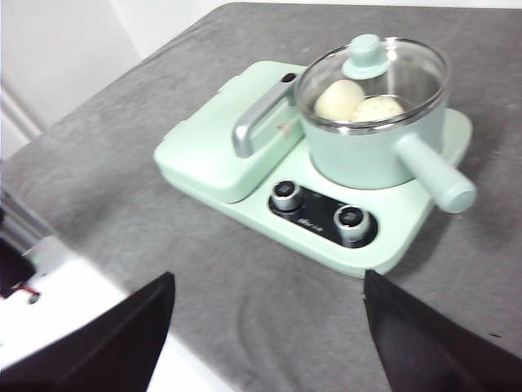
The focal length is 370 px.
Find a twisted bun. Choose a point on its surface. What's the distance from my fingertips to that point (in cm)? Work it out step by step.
Where the fingertips would meet: pixel (270, 283), depth ≈ 12.3 cm
Twisted bun: pixel (378, 107), depth ≈ 39.7 cm
Forward = object depth − fingertip depth = 39.7 − 12.3 = 27.4 cm
Right of the fingertips ≈ 11.8 cm
Down from the fingertips ≈ -12.4 cm
Straight-line distance = √(forward² + right² + down²) = √(27.4² + 11.8² + (-12.4)²) = 32.3 cm
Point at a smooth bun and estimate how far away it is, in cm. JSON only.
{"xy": [339, 99], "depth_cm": 42.5}
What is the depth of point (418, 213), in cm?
37.2
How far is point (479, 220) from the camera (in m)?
0.410
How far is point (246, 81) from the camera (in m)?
0.572
